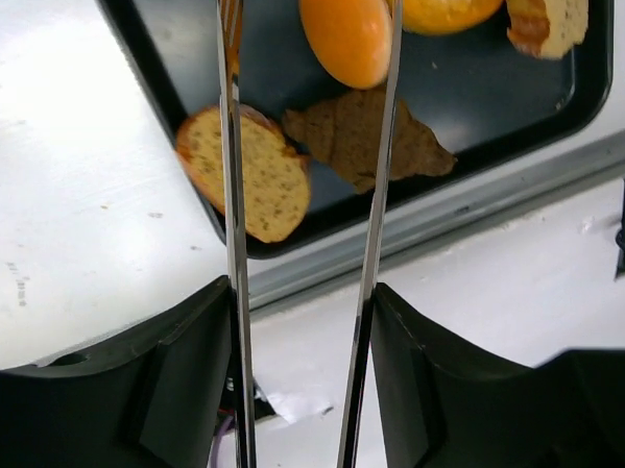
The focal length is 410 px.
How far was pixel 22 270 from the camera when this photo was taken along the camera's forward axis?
32.2 centimetres

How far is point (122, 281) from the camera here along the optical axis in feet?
1.123

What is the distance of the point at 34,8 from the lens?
0.257 metres

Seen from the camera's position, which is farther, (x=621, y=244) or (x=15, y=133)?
(x=621, y=244)

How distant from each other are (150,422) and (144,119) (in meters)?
0.264

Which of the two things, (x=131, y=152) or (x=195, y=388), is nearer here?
(x=195, y=388)

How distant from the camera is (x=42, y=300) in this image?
1.100 ft

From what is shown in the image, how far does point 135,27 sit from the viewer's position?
0.265 meters

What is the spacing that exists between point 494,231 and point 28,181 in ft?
1.281

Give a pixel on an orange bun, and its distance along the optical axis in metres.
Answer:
[345,30], 0.254 metres

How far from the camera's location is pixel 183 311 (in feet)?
0.356

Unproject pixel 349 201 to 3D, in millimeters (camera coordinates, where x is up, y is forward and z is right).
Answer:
(27, 347, 31)

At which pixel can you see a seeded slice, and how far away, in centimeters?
[248,172], 29.2 centimeters

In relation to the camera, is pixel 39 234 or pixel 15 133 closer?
pixel 15 133

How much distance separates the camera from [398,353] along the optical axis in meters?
0.091

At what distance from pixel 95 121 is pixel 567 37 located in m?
0.337

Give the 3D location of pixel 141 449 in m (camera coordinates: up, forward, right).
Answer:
(-0.039, 0.074, -0.031)

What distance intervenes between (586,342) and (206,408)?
52.9cm

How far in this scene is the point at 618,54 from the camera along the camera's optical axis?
34.5 cm
